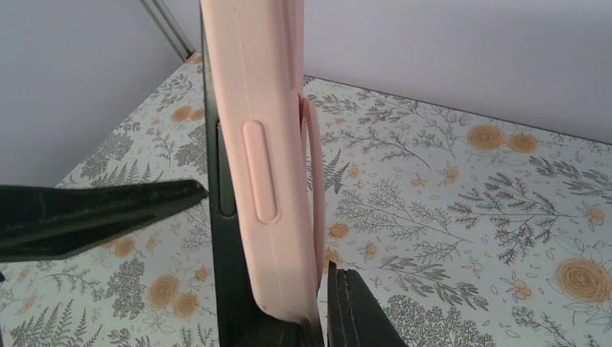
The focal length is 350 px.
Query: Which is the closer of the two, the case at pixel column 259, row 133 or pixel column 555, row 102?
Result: The case at pixel column 259, row 133.
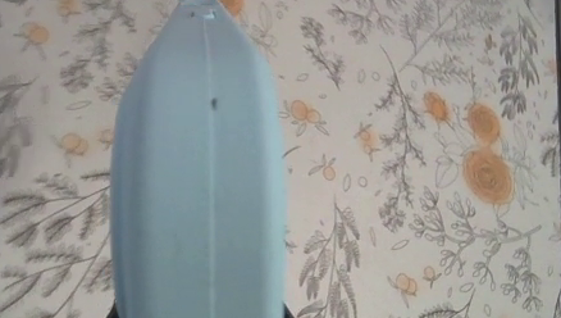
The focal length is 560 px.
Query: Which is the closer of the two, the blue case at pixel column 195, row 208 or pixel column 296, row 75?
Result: The blue case at pixel column 195, row 208.
